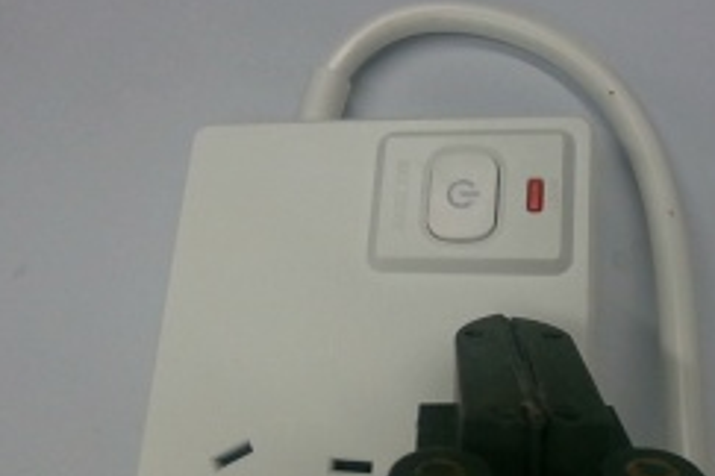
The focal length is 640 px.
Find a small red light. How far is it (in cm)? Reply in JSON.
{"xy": [536, 180], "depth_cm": 12.2}
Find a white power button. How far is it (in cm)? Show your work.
Location: (463, 177)
Edges: (431, 195), (495, 195)
Size in pixels = 495 − 431 = 64 px
Physical size ≈ 1.3 cm
Depth = focal length × physical size ÷ size in pixels = 640 × 1.3 ÷ 64 = 13.0 cm
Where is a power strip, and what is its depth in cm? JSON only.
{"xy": [378, 230], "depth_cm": 12.4}
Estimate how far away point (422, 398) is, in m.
0.114
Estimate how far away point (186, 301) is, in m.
0.127
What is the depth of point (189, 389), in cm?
12.2
